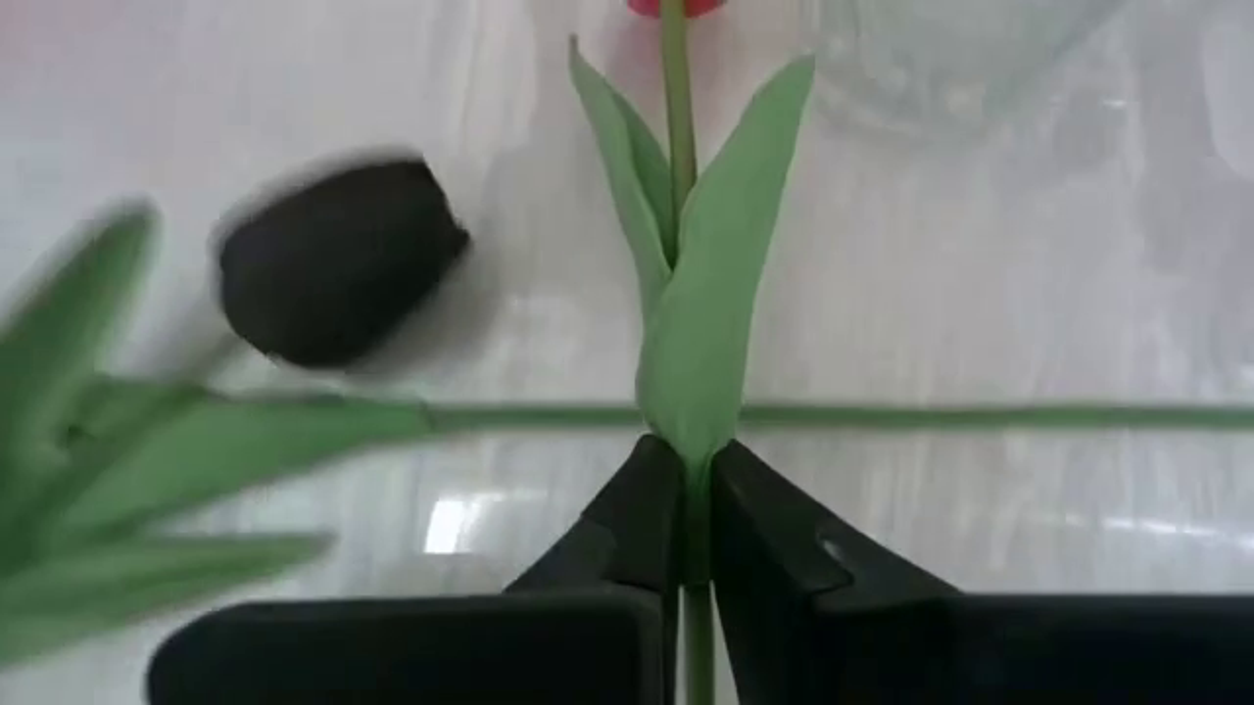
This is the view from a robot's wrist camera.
the on-screen vertical direction for getting the black tulip at (337, 255) to the leaf at (71, 598) is down
To be horizontally centred in the photo, the leaf at (71, 598) would need to move right.
In this photo, the way the black tulip at (337, 255) must go, left or right, to reach the leaf at (71, 598) is left.
